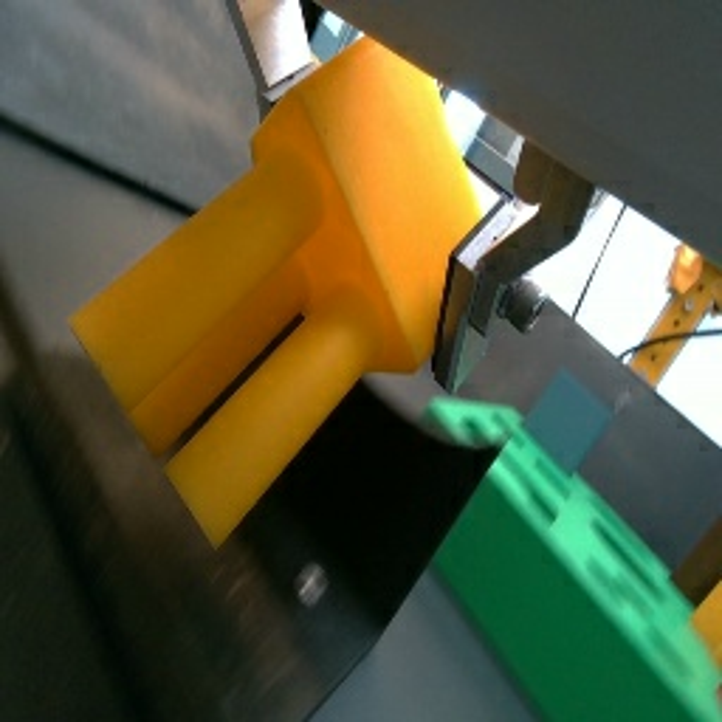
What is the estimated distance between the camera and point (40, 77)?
10.51 inches

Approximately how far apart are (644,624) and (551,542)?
0.057 metres

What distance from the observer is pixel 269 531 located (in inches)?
6.14

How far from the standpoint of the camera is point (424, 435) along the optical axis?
0.152 meters

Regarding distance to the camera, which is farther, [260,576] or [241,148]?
[241,148]

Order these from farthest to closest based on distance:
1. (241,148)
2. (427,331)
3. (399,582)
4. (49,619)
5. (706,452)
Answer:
(706,452), (241,148), (399,582), (427,331), (49,619)

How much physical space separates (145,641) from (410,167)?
11.5 centimetres

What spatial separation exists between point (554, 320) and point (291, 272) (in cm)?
49.5

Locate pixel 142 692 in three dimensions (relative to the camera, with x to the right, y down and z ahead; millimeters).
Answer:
(-49, 57, 100)

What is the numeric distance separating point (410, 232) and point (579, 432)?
0.963 feet

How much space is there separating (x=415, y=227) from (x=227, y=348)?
0.060 m

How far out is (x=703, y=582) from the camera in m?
0.317

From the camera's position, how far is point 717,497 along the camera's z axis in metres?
0.457

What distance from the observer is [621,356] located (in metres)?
0.559

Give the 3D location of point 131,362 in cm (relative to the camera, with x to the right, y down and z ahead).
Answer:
(-4.8, 0.0, 9.5)

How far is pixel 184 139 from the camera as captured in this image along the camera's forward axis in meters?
0.363

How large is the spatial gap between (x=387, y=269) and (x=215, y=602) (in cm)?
8.4

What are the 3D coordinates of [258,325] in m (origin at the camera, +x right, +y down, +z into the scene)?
(-0.028, -0.008, 0.130)

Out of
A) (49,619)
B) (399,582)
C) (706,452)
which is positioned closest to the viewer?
(49,619)

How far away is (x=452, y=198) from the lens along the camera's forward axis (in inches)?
5.24

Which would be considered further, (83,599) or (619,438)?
(619,438)

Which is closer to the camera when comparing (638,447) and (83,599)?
(83,599)

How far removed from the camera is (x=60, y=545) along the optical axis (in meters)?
0.114
